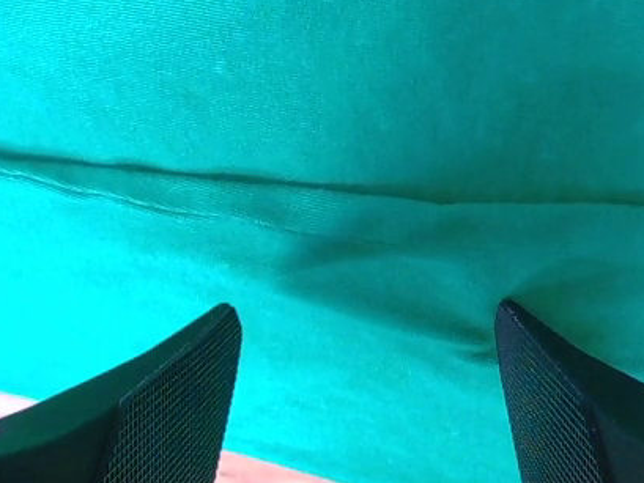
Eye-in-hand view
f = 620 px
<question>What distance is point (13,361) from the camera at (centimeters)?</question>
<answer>~25.8 cm</answer>
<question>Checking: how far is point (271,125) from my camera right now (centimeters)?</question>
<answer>~13.9 cm</answer>
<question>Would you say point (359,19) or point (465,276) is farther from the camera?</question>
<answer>Point (465,276)</answer>
